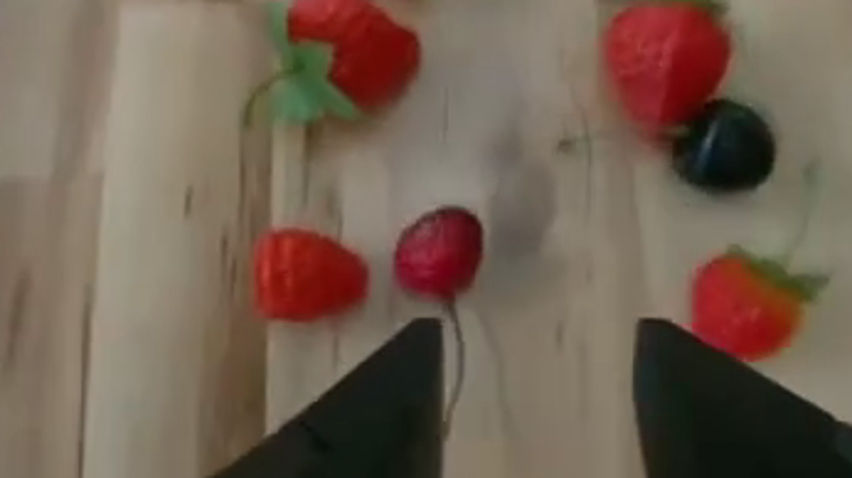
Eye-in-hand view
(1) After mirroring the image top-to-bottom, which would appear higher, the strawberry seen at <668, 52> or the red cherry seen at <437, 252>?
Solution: the red cherry
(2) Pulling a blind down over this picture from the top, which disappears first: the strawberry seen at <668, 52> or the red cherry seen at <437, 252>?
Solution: the strawberry
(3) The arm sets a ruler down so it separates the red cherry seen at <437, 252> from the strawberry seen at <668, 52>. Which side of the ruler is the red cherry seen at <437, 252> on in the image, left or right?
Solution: left
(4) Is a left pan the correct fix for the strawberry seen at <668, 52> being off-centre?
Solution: no
